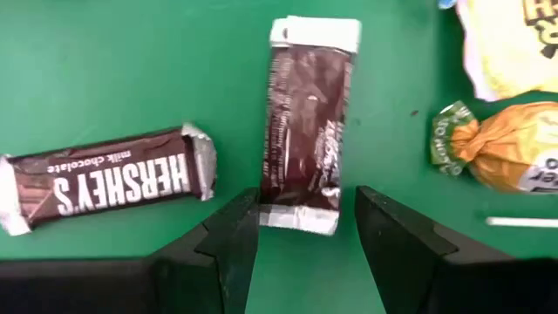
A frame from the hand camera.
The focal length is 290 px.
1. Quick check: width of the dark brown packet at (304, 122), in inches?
1.1 inches
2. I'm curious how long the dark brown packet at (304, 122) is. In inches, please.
3.0 inches
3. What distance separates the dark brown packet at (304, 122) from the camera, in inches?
3.9 inches
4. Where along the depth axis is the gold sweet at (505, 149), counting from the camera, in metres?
0.094 metres
